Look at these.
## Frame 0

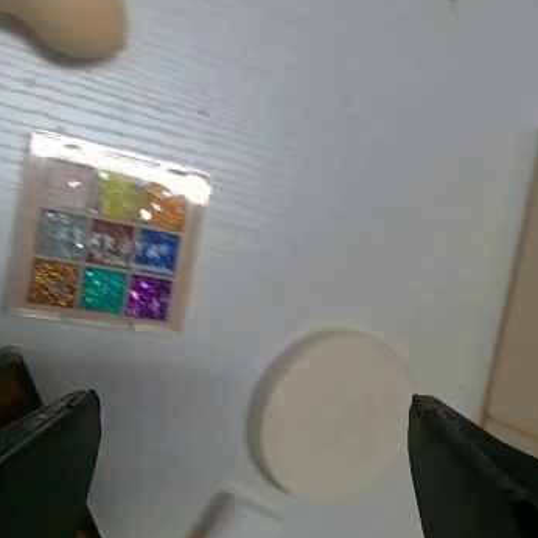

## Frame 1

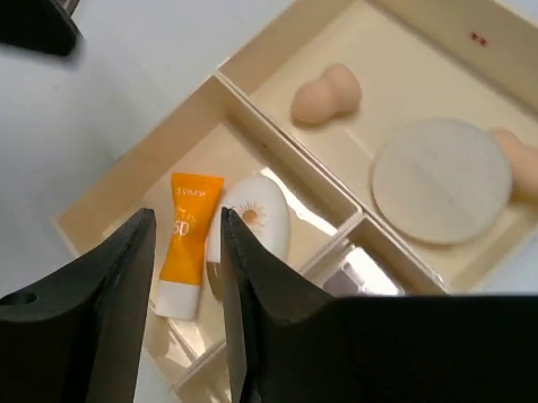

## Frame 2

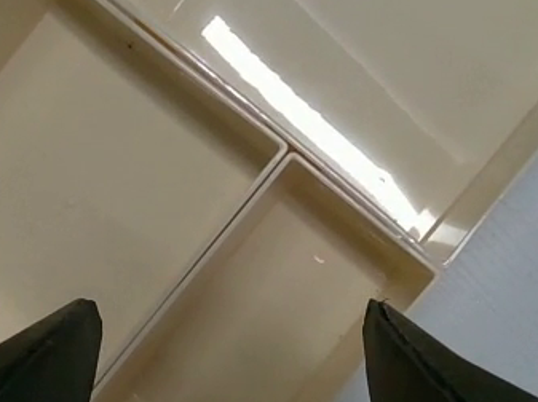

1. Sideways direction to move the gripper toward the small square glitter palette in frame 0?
left
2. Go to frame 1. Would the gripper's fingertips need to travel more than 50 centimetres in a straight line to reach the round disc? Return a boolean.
false
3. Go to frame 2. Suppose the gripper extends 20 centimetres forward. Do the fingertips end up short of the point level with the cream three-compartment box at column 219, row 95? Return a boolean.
false
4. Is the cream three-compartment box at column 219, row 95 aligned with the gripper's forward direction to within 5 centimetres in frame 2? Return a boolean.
true
